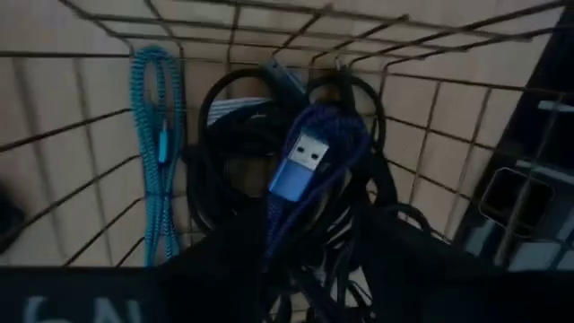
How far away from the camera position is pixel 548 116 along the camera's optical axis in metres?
0.221

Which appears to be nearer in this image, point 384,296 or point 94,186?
point 384,296

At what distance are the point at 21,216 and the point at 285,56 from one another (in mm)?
185

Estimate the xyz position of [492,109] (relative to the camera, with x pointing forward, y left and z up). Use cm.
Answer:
(22.3, -15.8, 4.2)

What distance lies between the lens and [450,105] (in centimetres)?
21.3

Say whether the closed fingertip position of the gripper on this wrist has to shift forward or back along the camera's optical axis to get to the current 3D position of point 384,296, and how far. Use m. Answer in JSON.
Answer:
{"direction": "back", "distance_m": 0.028}

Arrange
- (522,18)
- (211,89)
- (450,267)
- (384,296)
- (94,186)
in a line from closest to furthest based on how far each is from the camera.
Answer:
(450,267) → (384,296) → (211,89) → (94,186) → (522,18)

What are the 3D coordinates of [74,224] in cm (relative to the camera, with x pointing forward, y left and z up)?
(18.4, 13.7, -3.9)

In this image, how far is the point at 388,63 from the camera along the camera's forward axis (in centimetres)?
19.0

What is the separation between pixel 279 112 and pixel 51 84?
12.3 cm

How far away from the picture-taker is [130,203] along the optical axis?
7.36 inches

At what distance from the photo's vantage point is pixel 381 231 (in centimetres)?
8.1

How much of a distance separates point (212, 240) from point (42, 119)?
0.502 feet

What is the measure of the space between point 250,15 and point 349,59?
0.216 ft

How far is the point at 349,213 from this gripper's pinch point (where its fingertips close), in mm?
69

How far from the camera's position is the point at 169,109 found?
0.166 m

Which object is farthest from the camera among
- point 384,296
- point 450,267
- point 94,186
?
point 94,186

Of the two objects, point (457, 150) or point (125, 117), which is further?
point (457, 150)

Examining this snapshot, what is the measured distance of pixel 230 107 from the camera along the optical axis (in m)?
0.165

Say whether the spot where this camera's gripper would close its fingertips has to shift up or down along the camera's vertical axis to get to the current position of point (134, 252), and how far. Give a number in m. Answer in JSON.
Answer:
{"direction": "down", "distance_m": 0.042}

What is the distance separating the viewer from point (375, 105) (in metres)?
0.194

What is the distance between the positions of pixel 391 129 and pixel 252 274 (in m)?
0.166

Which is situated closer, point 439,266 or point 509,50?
point 439,266

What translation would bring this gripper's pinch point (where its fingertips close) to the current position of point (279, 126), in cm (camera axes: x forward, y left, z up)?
(5.1, 1.5, 4.0)

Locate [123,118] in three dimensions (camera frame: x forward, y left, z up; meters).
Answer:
(0.168, 0.097, 0.026)

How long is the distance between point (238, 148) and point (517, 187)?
0.209 meters

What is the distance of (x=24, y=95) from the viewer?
15.3 cm
